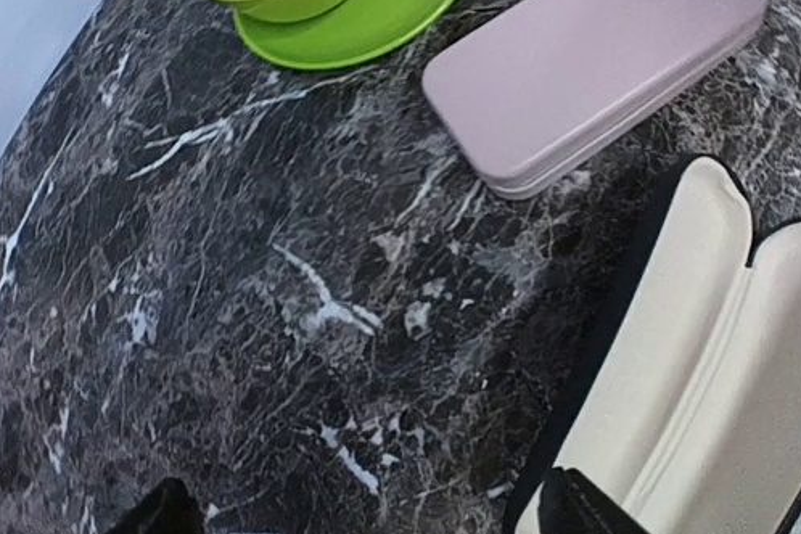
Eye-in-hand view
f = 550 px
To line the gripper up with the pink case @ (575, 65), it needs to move 8.6 cm to the right.
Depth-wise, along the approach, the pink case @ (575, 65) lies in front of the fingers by 15.5 cm.
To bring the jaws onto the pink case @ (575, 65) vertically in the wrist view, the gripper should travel 5.7 cm up.
